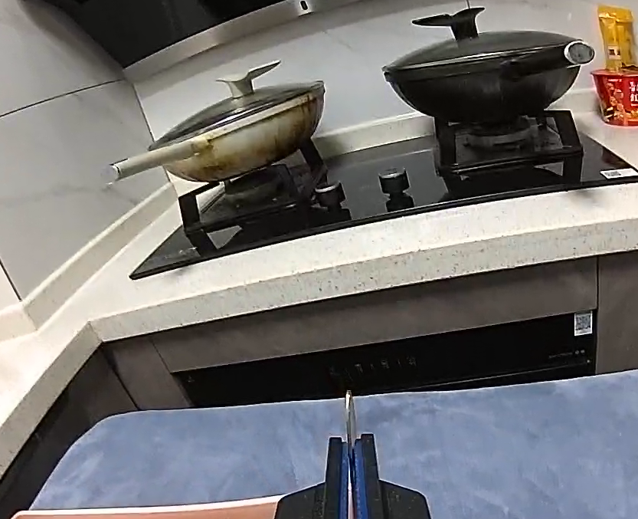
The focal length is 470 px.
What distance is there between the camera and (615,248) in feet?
1.46

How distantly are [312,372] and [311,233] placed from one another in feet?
0.60

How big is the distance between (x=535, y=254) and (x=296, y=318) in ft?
0.95

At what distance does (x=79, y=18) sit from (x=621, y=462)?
114.1cm

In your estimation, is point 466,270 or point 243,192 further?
point 243,192

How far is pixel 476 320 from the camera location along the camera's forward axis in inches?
20.90

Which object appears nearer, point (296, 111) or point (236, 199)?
point (296, 111)

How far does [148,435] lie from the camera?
0.44 meters

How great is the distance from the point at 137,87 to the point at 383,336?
35.56 inches

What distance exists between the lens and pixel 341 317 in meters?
0.56

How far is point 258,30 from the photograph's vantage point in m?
0.93

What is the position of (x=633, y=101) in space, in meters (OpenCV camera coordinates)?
(0.570, -0.321, 0.711)

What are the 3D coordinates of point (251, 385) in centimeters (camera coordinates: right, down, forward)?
(-9.6, 17.4, 64.5)

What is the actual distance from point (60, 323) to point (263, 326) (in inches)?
13.73

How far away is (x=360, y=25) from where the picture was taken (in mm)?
930

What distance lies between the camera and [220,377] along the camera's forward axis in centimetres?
65.0

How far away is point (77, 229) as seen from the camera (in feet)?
2.71

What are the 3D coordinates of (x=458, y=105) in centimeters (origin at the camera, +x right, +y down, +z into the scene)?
(19.4, -22.7, 64.0)

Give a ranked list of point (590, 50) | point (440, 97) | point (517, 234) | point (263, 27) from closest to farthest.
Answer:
point (590, 50) → point (517, 234) → point (440, 97) → point (263, 27)

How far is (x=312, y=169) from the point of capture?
0.88 metres

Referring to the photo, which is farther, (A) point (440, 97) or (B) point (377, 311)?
(A) point (440, 97)

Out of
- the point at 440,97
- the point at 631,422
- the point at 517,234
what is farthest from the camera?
the point at 440,97

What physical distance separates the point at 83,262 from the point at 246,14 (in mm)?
587
